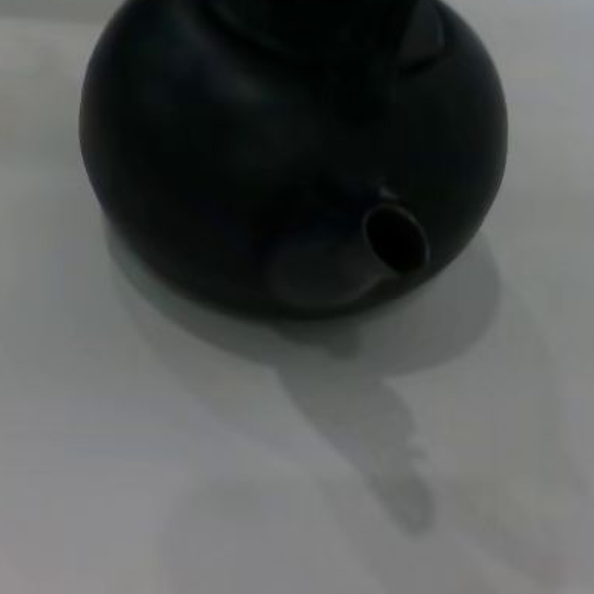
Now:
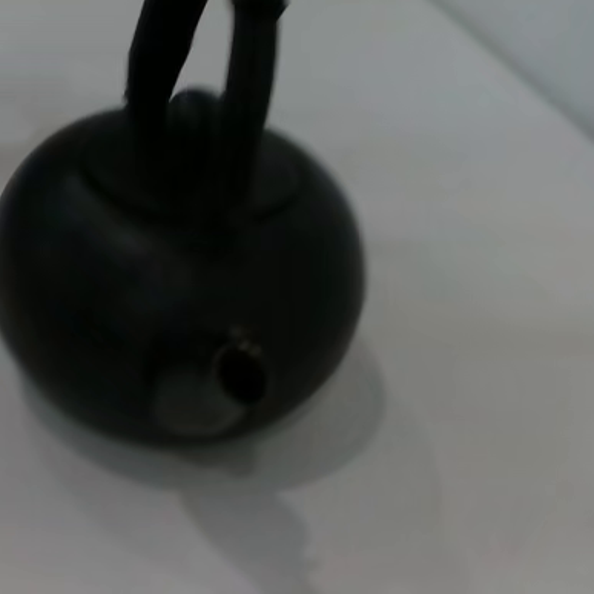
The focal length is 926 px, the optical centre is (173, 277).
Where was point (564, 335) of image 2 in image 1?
out of view
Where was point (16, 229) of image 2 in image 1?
[127, 66]
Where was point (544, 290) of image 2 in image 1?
out of view
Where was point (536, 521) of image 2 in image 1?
out of view
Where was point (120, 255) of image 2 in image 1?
[242, 102]
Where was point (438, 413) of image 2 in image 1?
[561, 311]
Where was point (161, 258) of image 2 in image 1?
[289, 109]
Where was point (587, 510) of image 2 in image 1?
out of view
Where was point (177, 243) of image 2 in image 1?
[308, 92]
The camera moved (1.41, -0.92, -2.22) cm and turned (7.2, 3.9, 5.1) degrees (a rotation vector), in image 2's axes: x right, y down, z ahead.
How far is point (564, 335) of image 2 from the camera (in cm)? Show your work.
Same point in image 1: out of view, so can't triangulate
Depth ≈ 39.2 cm
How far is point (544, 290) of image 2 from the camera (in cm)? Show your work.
Same point in image 1: out of view, so can't triangulate
Depth ≈ 41.6 cm
